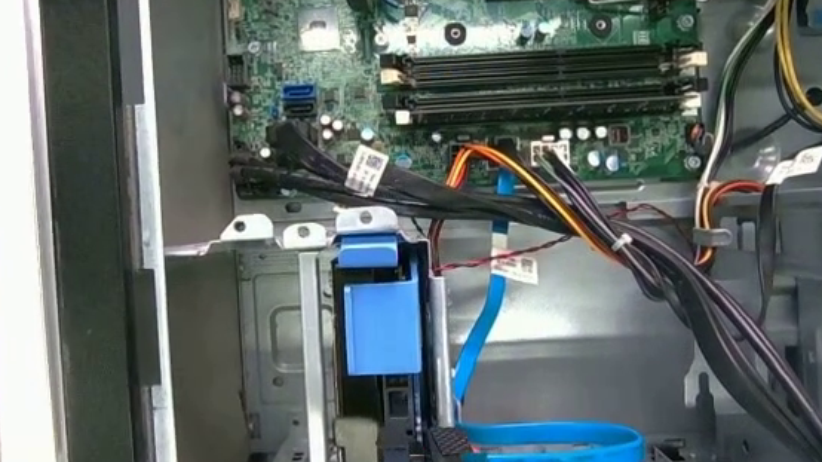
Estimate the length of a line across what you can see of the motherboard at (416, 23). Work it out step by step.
Physical size ≈ 24.4 cm
Endpoints: (226, 23), (696, 23)
Size in pixels = 696 − 226 = 470 px
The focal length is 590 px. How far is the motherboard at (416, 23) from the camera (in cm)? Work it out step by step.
Depth = focal length × physical size ÷ size in pixels = 590 × 24.4 ÷ 470 = 30.6 cm
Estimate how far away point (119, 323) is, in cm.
15.4
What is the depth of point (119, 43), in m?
0.158
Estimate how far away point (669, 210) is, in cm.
31.1
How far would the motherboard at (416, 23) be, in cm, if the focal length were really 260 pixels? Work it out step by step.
Depth = focal length × physical size ÷ size in pixels = 260 × 24.4 ÷ 470 = 13.5 cm
